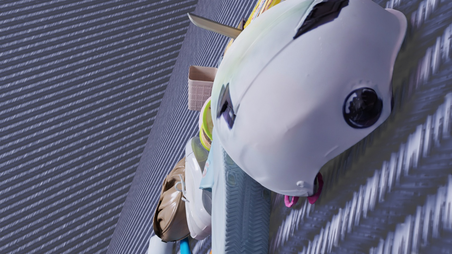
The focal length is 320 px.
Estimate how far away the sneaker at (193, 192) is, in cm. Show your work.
Opposite edges: (193, 137), (201, 240)
Actual size parallel to the image plane ≈ 21.4 cm
Size in the image = √((201 − 193)² + (240 − 137)²) = 103 px
Distance from the camera = focal length × actual size / size in the image = 320 × 21.4 / 103 = 66.5 cm
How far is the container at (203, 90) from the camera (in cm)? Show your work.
Opposite edges: (203, 66), (198, 110)
Actual size parallel to the image plane ≈ 13.3 cm
Size in the image = √((203 − 198)² + (110 − 66)²) = 44 px
Distance from the camera = focal length × actual size / size in the image = 320 × 13.3 / 44 = 96.7 cm
